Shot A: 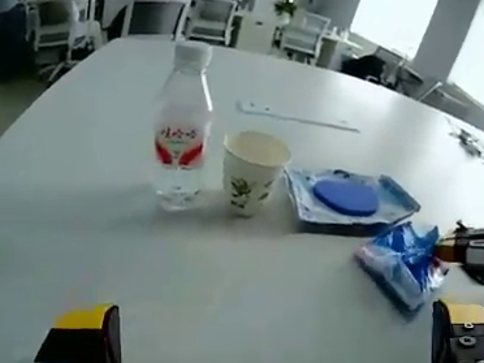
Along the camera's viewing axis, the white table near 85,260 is 8.4 in out.
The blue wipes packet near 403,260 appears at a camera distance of 11.3 in.
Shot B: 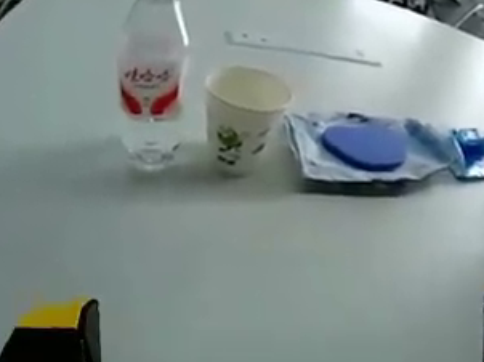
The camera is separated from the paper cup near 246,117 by 10.4 in.
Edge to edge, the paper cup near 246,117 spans 2.4 in.
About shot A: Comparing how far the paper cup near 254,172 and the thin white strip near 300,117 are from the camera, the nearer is the paper cup.
